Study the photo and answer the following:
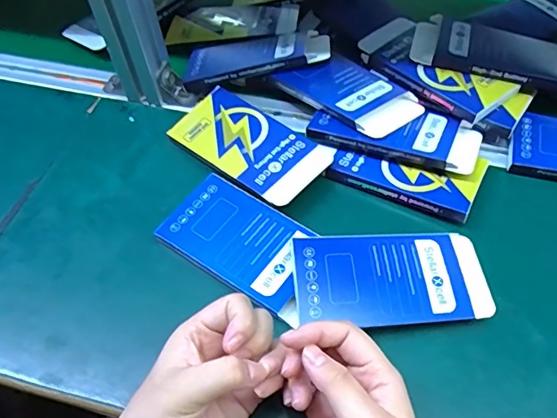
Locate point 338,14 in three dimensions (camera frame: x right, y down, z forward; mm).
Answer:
(73, -232, 582)

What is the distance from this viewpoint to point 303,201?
430 mm

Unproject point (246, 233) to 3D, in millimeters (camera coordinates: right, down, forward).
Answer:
(-26, 21, 408)

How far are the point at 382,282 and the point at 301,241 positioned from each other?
72 mm

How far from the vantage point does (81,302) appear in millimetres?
401

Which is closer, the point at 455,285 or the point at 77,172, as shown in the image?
the point at 455,285

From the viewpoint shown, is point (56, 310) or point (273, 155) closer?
point (56, 310)

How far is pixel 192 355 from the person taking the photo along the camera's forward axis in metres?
0.302

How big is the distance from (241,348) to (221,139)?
231 millimetres

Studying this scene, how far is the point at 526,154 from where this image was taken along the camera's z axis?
0.441 meters

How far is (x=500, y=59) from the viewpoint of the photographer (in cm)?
47.3

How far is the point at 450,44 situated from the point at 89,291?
16.11 inches

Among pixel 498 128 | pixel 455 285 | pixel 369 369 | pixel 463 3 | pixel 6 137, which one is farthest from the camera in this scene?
pixel 463 3

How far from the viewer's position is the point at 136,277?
414mm

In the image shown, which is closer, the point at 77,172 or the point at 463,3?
the point at 77,172

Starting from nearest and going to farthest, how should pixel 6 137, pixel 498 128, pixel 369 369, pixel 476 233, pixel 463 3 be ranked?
pixel 369 369
pixel 476 233
pixel 498 128
pixel 6 137
pixel 463 3

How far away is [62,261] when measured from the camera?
16.49 inches

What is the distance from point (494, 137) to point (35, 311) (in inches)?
17.34

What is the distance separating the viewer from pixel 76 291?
404 mm

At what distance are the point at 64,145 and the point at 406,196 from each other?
340mm

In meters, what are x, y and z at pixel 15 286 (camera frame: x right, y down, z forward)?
(-0.213, 0.064, 0.405)

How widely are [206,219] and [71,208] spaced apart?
130 millimetres

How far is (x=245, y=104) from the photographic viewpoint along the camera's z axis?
507mm
